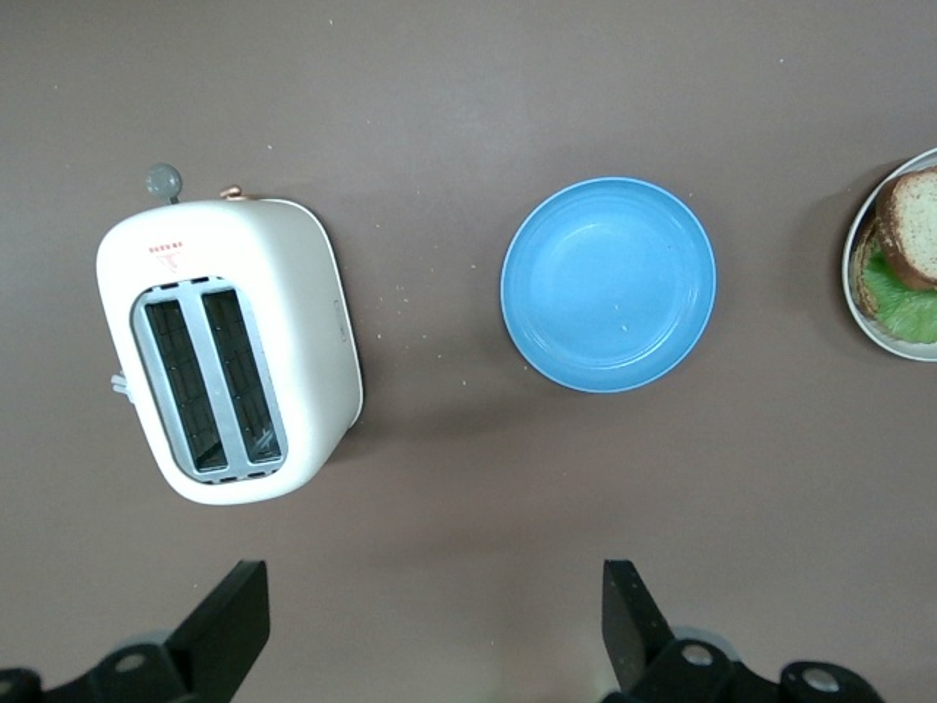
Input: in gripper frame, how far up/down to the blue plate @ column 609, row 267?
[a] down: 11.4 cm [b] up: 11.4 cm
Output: [b] up: 11.4 cm
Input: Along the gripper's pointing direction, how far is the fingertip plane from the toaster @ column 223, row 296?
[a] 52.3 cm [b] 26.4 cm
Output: [b] 26.4 cm
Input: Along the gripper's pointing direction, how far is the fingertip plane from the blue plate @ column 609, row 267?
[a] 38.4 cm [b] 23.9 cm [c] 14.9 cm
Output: [a] 38.4 cm
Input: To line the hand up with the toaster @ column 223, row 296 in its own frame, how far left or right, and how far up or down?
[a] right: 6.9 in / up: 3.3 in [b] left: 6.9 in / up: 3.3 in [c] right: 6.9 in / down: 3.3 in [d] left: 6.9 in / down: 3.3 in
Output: [b] left: 6.9 in / up: 3.3 in
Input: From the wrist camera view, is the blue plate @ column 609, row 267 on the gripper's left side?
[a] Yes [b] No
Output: [b] No
